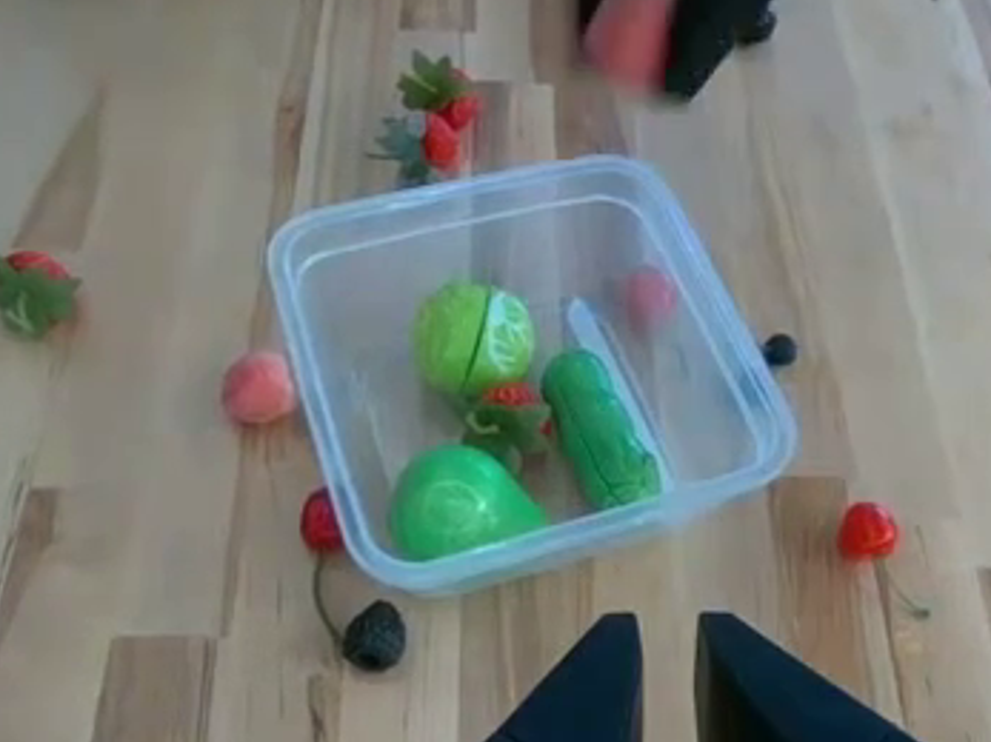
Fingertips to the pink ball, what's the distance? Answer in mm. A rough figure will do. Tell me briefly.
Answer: From the end effector fingertips to the pink ball it is 326 mm.
